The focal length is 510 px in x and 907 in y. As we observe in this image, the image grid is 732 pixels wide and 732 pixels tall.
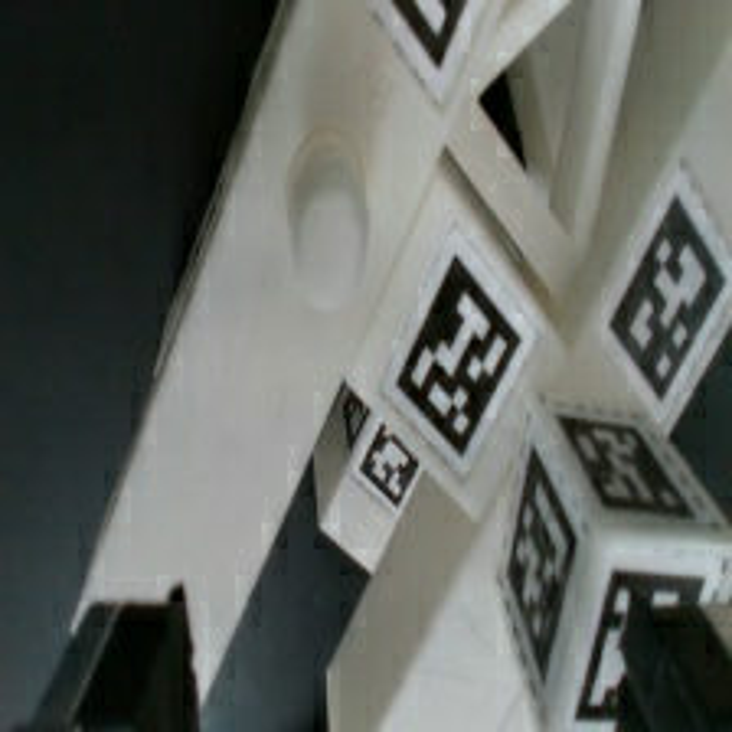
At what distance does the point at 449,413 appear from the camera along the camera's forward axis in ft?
0.37

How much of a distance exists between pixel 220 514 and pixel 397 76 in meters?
0.06

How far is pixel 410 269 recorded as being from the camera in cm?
10.4

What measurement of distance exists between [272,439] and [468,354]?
0.04 m

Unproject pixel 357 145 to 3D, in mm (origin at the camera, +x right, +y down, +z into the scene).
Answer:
(-2, -22, 95)

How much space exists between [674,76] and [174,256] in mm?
166

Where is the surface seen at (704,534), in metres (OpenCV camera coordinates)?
(0.061, 0.018, 0.094)

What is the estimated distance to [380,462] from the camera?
201mm

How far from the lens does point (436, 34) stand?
93mm

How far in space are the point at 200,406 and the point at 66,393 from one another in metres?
0.14

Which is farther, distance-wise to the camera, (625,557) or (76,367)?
(76,367)

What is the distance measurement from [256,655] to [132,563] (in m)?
0.15

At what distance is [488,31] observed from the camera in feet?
0.31

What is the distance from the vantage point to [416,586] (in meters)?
0.14

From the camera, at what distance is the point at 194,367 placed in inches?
3.96

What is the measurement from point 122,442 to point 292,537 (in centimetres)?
7.5

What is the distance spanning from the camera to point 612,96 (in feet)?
0.36

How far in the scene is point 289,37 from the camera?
0.09 m

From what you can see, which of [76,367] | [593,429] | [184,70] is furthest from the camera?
[76,367]

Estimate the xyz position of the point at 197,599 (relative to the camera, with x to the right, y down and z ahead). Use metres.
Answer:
(-0.038, 0.029, 0.113)

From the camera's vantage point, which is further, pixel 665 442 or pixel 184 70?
pixel 184 70

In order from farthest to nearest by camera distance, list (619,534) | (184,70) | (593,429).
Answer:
1. (184,70)
2. (593,429)
3. (619,534)

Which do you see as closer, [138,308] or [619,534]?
[619,534]
